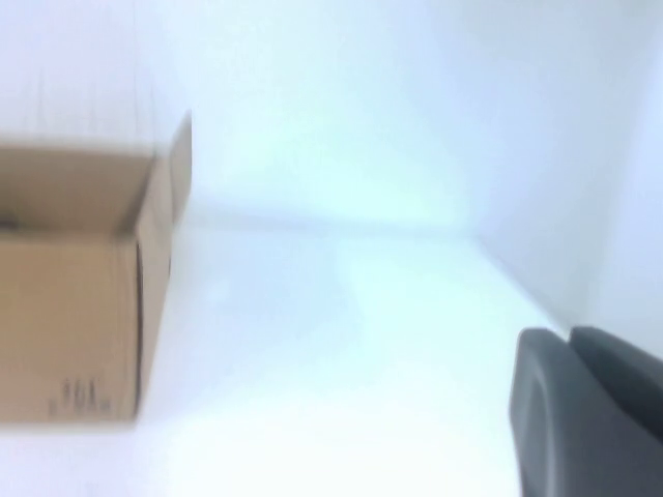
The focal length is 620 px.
Which is closer to the camera if you compare the spot at (585,454) and the spot at (565,361)? Reply in plain English.
=> In this photo, of the spot at (585,454) and the spot at (565,361), the one closer to the camera is the spot at (585,454).
The spot at (638,362) — depth? Answer in cm. Reply in plain English.
=> The distance from the camera to the spot at (638,362) is 10.0 centimetres.
Find the distance between the spot at (587,345) and the camera. Answer in cm. Reply in plain English.
=> The camera depth at the spot at (587,345) is 10.7 centimetres.
